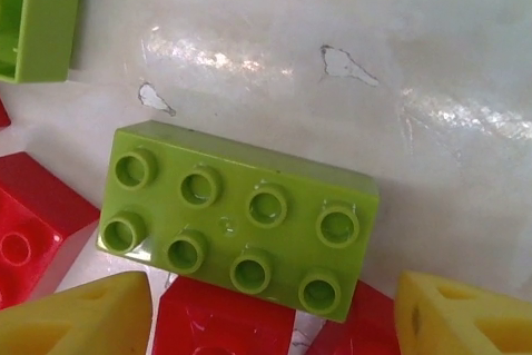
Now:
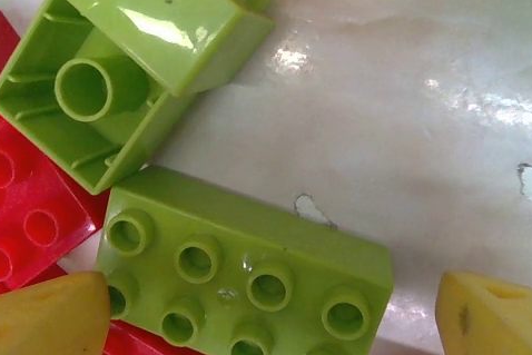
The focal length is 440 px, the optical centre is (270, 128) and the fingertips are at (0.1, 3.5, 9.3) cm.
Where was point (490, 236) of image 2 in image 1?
[304, 112]
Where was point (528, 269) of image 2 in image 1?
[337, 142]
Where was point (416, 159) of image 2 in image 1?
[238, 44]
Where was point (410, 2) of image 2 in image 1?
out of view
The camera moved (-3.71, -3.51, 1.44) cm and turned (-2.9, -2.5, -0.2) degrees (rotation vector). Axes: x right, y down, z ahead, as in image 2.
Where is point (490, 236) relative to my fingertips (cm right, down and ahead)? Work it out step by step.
In image 1: (304, 112)
Lens distortion: small
Corrected for the turn = (304, 112) rotated by (2.9, 2.5, 0.2) degrees = (324, 90)
Shift in x = 324 - 490 = -166 px
Pixels from centre = 324 - 270 = 54 px
Depth = (focal length · move right - pixels from centre · move ahead) / shift = (440 · (-3.71) - 54 · 1.44) / (-166) = (-1632.4 - 77.76) / (-166) = -1710.16 / (-166) = 10.3 cm
Right of the camera = (x - centre x) · depth / focal length = (490 - 270) · 10.3 / 440 = 5.2 cm
Down from the camera = (y - centre y) · depth / focal length = (236 - 128) · 10.3 / 440 = 2.5 cm
Offset = (right, down, depth) - fingertips = (5.2, 2.5, 10.3) - (0.1, 3.5, 9.3) = (5.1, -1.0, 1.0) cm
Would the fingertips close on that exact spot? no
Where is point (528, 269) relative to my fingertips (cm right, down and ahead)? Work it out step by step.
In image 1: (337, 142)
Lens distortion: small
Corrected for the turn = (337, 142) rotated by (2.9, 2.5, 0.2) degrees = (357, 120)
Shift in x = 357 - 528 = -171 px
Pixels from centre = 357 - 270 = 87 px
Depth = (focal length · move right - pixels from centre · move ahead) / shift = (440 · (-3.71) - 87 · 1.44) / (-171) = (-1632.4 - 125.28) / (-171) = -1757.68 / (-171) = 10.3 cm
Right of the camera = (x - centre x) · depth / focal length = (528 - 270) · 10.3 / 440 = 6.0 cm
Down from the camera = (y - centre y) · depth / focal length = (269 - 128) · 10.3 / 440 = 3.3 cm
Offset = (right, down, depth) - fingertips = (6.0, 3.3, 10.3) - (0.1, 3.5, 9.3) = (5.9, -0.2, 1.0) cm
Would the fingertips close on that exact spot? no
